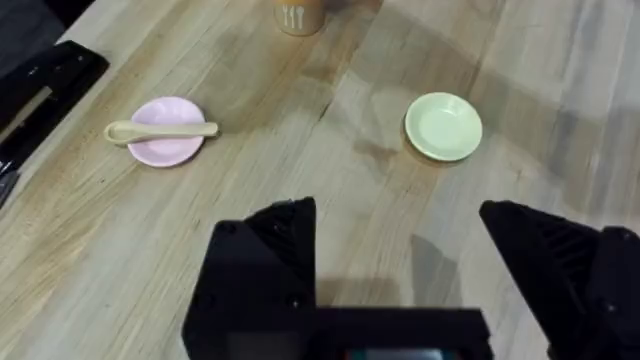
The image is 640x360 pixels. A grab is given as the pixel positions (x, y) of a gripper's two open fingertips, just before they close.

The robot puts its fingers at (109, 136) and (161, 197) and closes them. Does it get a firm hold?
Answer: No

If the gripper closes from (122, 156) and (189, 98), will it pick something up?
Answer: Yes

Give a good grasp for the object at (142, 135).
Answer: [[129, 158], [205, 109]]

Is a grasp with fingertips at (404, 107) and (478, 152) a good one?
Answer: Yes

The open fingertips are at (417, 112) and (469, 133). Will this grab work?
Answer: No

